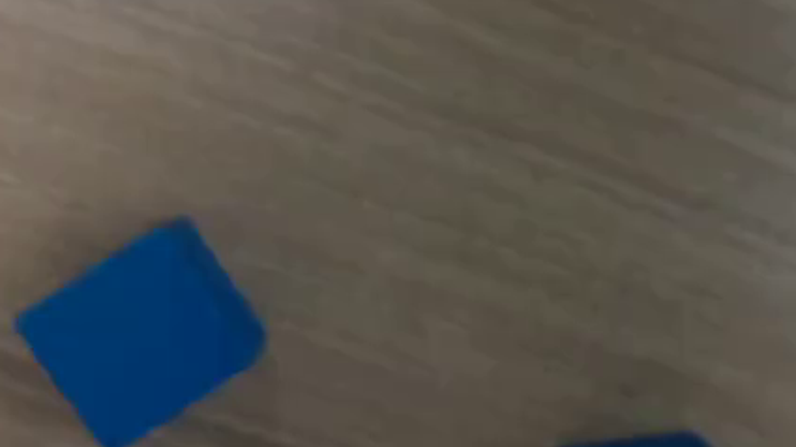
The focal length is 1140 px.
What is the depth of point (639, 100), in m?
0.201
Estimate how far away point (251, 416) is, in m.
0.200
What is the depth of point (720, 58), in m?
0.202
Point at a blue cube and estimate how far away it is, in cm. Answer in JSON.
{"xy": [152, 330], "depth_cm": 17.0}
